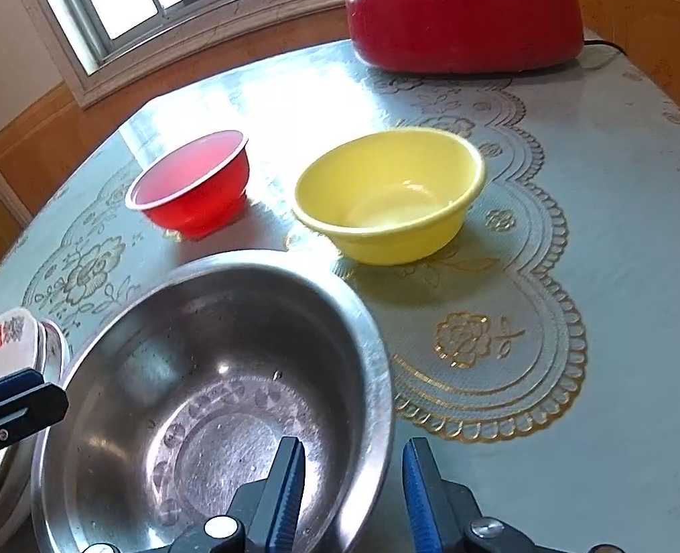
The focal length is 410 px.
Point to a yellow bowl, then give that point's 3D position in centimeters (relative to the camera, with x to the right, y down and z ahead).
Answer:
(392,194), at (3.7, -5.9, 28.8)

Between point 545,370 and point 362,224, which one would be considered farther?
point 362,224

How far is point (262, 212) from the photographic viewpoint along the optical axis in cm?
33.7

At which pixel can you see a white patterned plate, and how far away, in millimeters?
[2, 342], 263 millimeters

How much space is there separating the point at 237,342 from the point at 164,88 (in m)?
1.681

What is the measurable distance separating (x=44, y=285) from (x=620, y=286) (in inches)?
21.57

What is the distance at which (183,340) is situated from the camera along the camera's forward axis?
0.689ft

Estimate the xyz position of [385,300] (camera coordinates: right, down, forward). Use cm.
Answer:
(2.6, 1.4, 23.3)

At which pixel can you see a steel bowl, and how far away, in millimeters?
(222,381), 207 millimeters

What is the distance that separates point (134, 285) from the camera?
0.324 meters

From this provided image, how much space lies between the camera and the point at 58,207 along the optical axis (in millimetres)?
580

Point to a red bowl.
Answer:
(195, 184)

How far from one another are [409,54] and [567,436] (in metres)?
0.457

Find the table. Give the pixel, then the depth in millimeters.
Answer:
(663, 287), 184 millimeters

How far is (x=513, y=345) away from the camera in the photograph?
18.9 centimetres

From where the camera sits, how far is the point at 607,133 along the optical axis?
0.999 ft

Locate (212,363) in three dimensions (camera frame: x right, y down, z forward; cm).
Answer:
(-6.9, 4.6, 21.1)

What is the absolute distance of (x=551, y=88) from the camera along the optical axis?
0.389 m

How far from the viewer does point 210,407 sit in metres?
0.201

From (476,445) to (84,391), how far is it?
7.84 inches

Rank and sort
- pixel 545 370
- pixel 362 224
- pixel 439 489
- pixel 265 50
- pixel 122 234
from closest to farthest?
pixel 439 489, pixel 545 370, pixel 362 224, pixel 122 234, pixel 265 50

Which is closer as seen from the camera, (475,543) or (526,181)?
(475,543)
